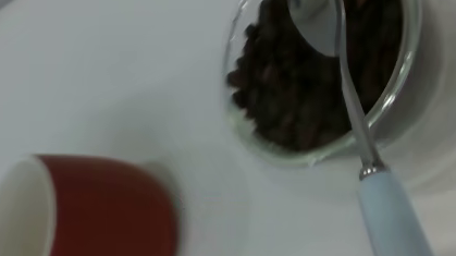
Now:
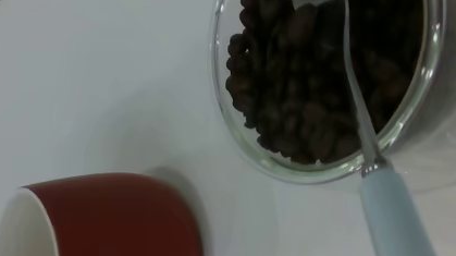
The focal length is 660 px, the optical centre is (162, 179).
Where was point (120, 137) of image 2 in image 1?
[115, 132]
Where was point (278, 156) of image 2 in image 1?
[270, 145]
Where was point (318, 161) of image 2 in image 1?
[301, 150]
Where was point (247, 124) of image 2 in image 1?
[247, 116]
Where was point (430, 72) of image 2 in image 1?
[402, 86]
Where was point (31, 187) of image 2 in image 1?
[35, 156]
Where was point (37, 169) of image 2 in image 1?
[28, 154]
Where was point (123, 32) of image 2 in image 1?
[133, 38]
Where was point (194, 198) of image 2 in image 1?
[177, 192]
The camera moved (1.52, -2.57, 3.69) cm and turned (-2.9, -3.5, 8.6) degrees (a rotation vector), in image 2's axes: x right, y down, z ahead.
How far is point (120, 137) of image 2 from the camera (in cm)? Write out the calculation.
Match in image 1: (115, 132)
Lens distortion: small
Corrected for the turn = (115, 132) rotated by (2.9, 3.5, -8.6) degrees = (146, 103)
Disparity in y = 103 - 137 = -34 px
Pixels from centre = 103 - 179 = -76 px
Depth = (focal length · move down - pixels from centre · move ahead) / disparity = (660 · (-2.57) - (-76) · 3.69) / (-34) = (-1696.2 - (-280.44)) / (-34) = -1415.76 / (-34) = 41.6 cm
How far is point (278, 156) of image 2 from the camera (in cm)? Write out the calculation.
Match in image 1: (270, 145)
Lens distortion: small
Corrected for the turn = (270, 145) rotated by (2.9, 3.5, -8.6) degrees = (303, 92)
Disparity in y = 92 - 156 = -64 px
Pixels from centre = 92 - 179 = -87 px
Depth = (focal length · move down - pixels from centre · move ahead) / disparity = (660 · (-2.57) - (-87) · 3.69) / (-64) = (-1696.2 - (-321.03)) / (-64) = -1375.17 / (-64) = 21.5 cm
